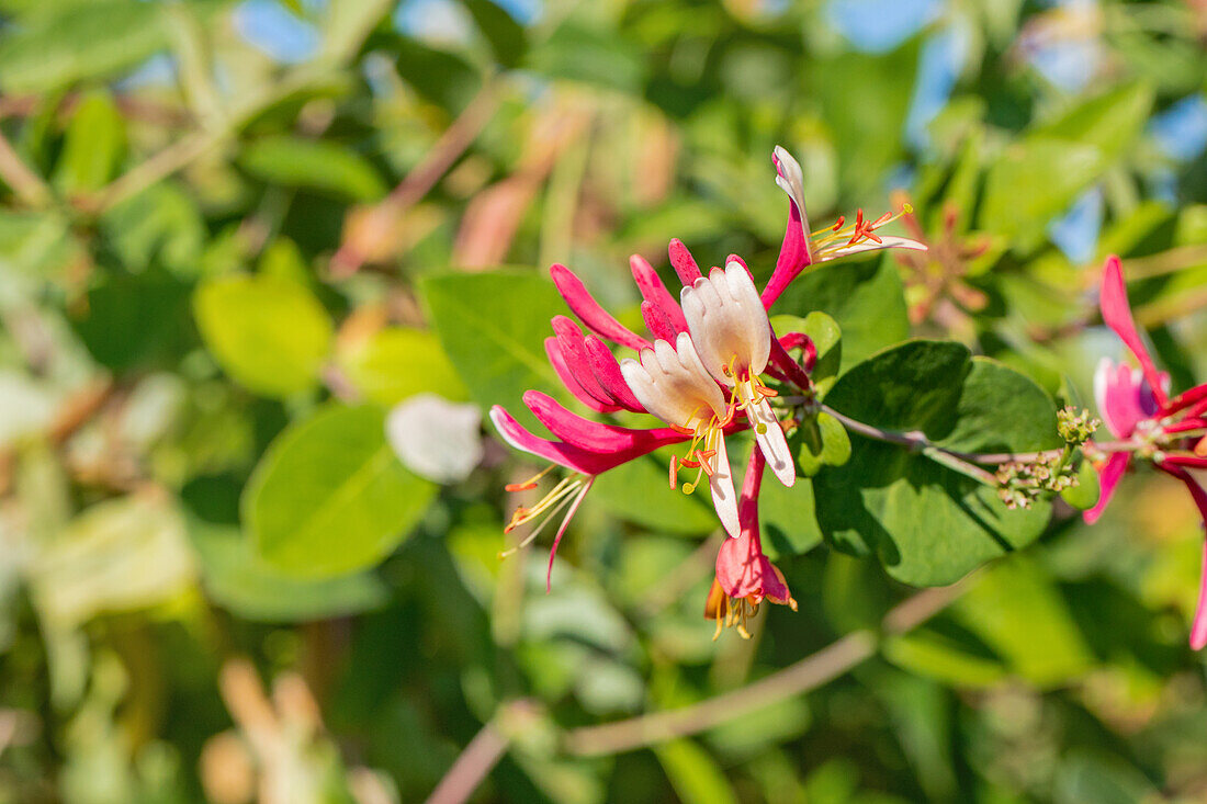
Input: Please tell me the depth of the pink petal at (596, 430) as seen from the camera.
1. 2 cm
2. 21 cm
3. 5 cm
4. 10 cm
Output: 2.
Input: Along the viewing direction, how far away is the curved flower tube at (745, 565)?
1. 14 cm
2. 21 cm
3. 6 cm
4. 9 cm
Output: 2.
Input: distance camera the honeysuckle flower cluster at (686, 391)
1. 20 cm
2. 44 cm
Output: 1.
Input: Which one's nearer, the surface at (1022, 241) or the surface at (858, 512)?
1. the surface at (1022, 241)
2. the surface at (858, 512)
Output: 2.
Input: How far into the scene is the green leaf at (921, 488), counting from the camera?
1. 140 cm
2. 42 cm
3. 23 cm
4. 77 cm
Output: 3.
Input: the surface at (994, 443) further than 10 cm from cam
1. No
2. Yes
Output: 2.
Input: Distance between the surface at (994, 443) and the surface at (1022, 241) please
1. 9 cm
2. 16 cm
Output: 1.
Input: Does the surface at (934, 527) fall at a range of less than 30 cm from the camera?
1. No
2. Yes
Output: 2.
